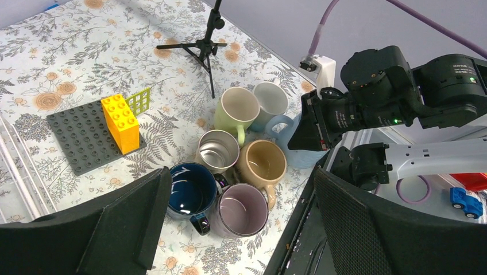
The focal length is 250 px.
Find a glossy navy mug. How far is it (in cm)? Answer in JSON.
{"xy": [197, 186], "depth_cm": 47.0}
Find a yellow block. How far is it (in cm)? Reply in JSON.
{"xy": [122, 123], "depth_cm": 38.1}
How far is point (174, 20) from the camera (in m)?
0.662
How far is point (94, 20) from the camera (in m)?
0.572
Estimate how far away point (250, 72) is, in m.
0.677
